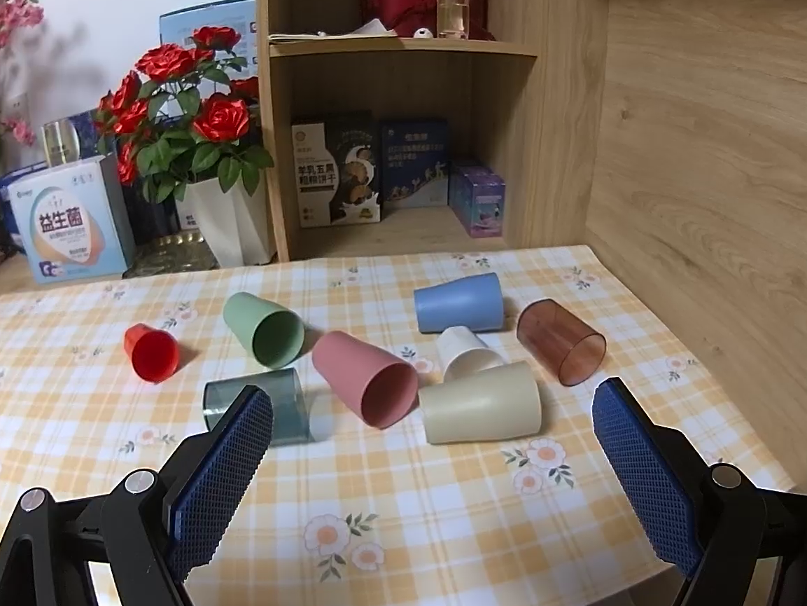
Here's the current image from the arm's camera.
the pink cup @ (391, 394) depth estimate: 431 millimetres
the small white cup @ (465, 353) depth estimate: 424 millimetres
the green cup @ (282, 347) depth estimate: 496 millimetres
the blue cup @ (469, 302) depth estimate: 517 millimetres
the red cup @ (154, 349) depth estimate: 443 millimetres
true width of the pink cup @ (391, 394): 62 millimetres
